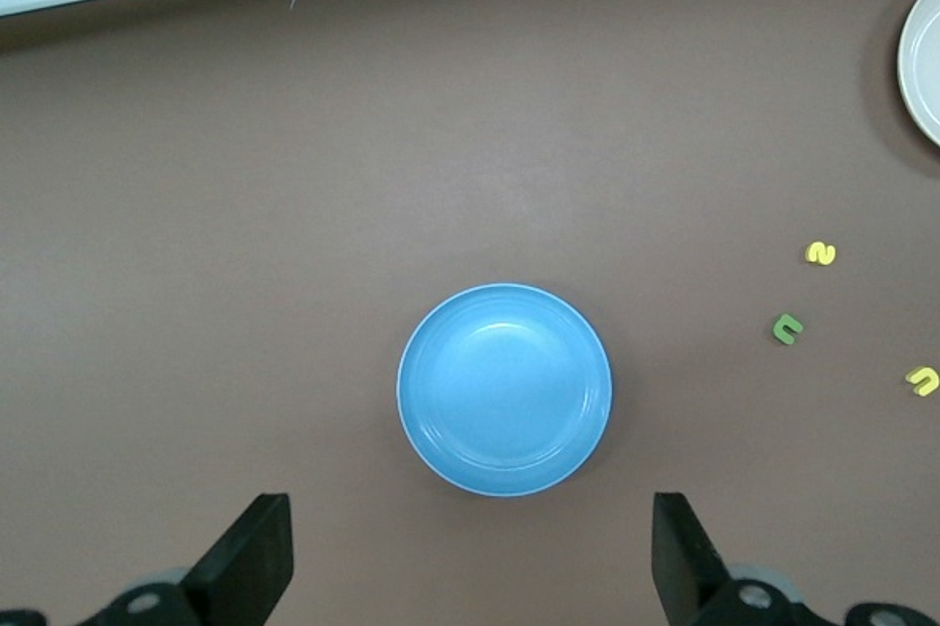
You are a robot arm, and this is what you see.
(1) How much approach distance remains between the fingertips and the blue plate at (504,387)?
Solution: For the fingertips to be even with the blue plate at (504,387), the arm must advance 41.2 cm.
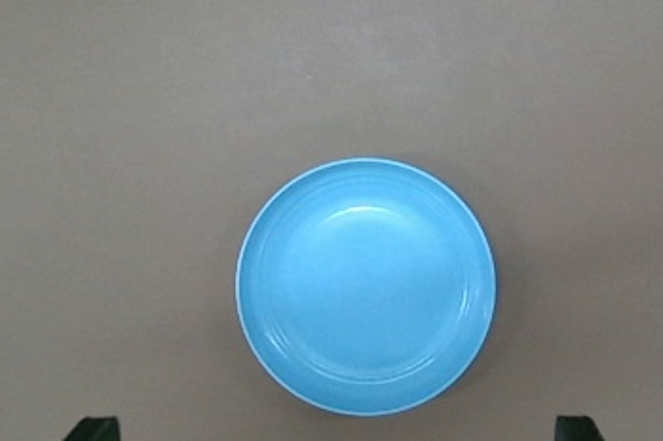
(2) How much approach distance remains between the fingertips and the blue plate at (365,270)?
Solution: For the fingertips to be even with the blue plate at (365,270), the arm must advance 40.8 cm.
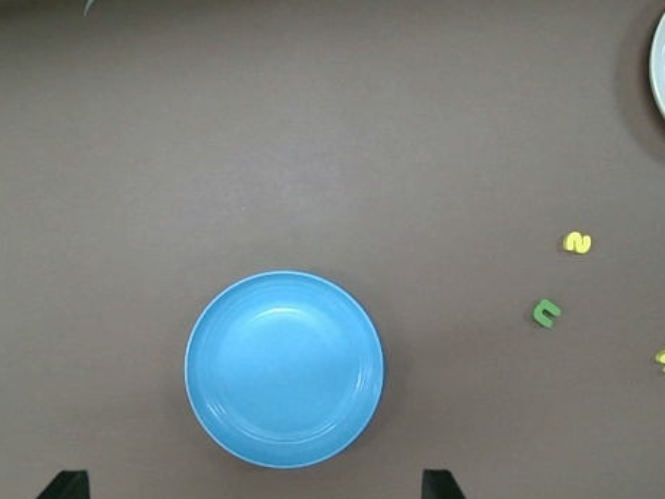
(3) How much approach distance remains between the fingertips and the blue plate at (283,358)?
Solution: For the fingertips to be even with the blue plate at (283,358), the arm must advance 40.8 cm.
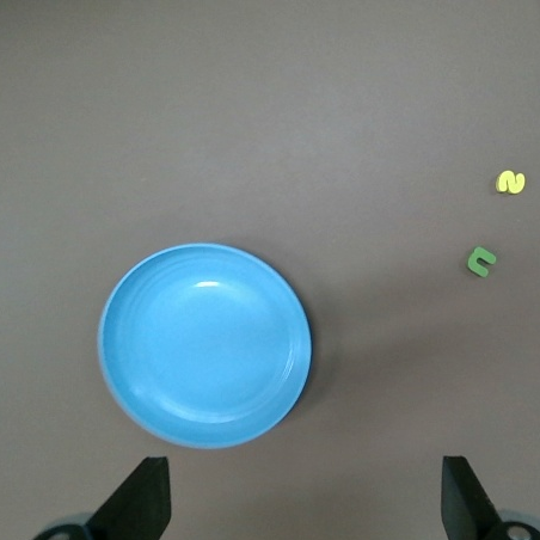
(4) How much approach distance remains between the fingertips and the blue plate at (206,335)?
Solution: For the fingertips to be even with the blue plate at (206,335), the arm must advance 28.4 cm.
